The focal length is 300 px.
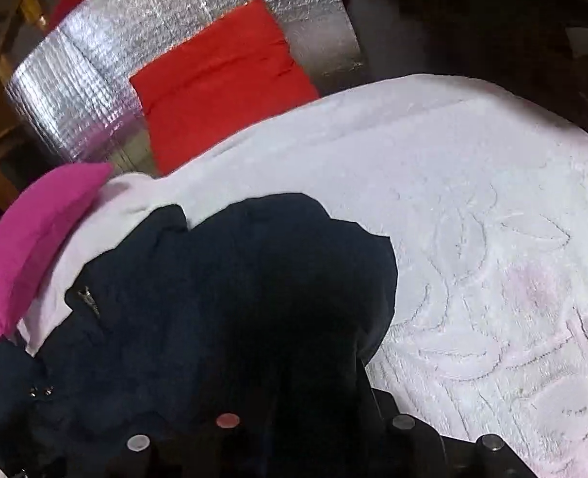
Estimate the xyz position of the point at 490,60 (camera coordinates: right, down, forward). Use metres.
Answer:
(0.498, -0.504, 0.560)

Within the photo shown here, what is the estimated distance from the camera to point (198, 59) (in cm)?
55.1

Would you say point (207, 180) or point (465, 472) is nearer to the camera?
point (465, 472)

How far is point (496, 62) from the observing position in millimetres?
541

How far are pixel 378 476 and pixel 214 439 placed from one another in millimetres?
45

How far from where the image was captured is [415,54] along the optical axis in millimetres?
632

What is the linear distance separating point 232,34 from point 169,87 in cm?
18.1

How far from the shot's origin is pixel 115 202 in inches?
18.18

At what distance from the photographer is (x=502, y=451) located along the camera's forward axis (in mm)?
50

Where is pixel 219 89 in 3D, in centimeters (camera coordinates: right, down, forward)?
(-16.3, -33.1, 58.2)

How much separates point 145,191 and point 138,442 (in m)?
0.533

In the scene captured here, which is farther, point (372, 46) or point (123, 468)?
point (372, 46)

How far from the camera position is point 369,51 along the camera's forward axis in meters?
0.623

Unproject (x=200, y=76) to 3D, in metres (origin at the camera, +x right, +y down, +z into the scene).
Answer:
(-0.206, -0.364, 0.566)

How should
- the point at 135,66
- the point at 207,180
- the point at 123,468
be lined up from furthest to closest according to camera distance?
1. the point at 135,66
2. the point at 207,180
3. the point at 123,468

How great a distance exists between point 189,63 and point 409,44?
1.749 ft

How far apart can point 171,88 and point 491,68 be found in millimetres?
785

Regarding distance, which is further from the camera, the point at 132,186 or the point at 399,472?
the point at 132,186

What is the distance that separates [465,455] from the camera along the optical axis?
0.056 meters

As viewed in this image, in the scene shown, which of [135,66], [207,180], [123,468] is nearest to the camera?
[123,468]

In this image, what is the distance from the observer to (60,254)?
0.398 meters

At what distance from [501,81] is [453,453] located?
0.830 meters

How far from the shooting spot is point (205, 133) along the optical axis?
595 mm
